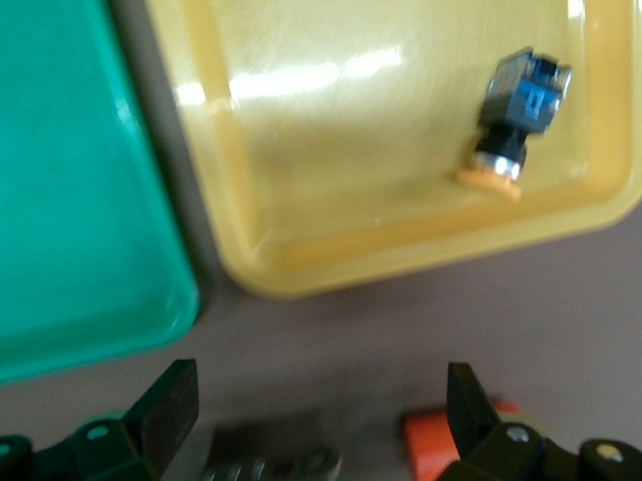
Operator: Imagine someone sliding the yellow-capped button near [515, 118] over to the yellow tray near [363, 97]. Right or left, in the image?
Robot: left
Operator: I need the gripper to get away from the yellow-capped button near [515, 118]. In the image, should it go down or up?
Robot: down
